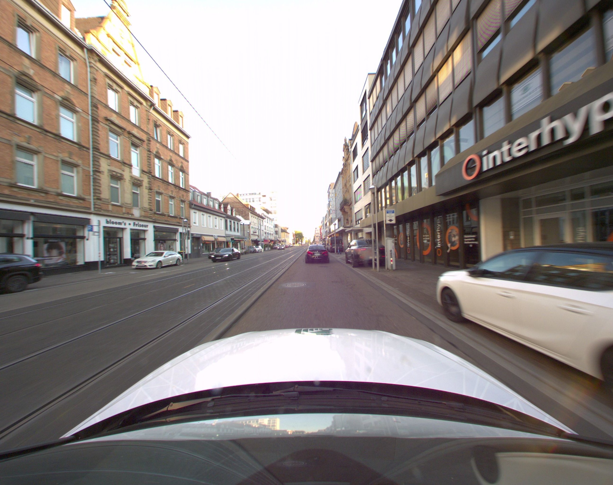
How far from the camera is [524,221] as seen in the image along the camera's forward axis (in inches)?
347

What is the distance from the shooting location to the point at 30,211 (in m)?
13.4

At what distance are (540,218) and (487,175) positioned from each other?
3909 mm

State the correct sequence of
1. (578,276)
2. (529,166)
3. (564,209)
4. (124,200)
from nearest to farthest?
(578,276) < (529,166) < (564,209) < (124,200)

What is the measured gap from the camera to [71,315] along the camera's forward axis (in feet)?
17.4

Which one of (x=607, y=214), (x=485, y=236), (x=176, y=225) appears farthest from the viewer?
(x=176, y=225)

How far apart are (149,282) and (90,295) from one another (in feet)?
8.27

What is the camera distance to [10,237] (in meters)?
12.6

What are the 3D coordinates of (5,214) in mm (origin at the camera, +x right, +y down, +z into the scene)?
(-16207, -1384, 12169)

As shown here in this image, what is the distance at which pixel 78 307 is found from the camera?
5.96 metres

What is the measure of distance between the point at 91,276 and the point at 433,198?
19.9 meters

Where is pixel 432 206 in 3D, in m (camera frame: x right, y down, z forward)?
(5.54, -1.56, 10.46)

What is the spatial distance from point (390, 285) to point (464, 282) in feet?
14.1

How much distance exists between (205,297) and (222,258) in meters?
18.4

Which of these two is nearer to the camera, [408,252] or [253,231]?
[408,252]

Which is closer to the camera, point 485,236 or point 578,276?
point 578,276

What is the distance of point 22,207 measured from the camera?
13050mm

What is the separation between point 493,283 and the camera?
3.31 metres

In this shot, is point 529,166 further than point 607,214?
No

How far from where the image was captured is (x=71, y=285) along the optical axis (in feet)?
37.1

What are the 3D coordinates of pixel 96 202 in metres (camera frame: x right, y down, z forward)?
(-16.20, -2.90, 17.35)

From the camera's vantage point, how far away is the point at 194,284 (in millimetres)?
8886

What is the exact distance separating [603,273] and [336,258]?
2193 centimetres
